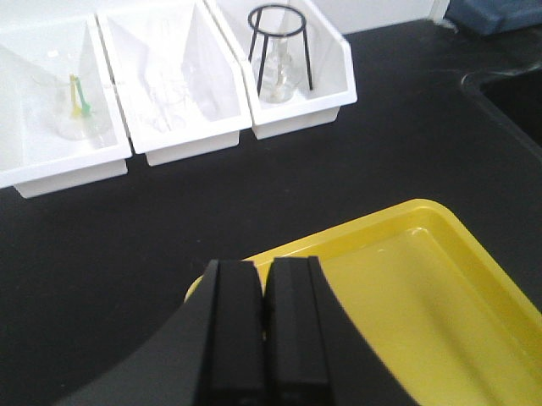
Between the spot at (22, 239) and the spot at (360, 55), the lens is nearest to the spot at (22, 239).
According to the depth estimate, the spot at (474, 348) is 430 millimetres from the camera.
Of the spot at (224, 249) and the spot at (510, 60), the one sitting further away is the spot at (510, 60).
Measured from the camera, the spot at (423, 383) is 408 millimetres away.
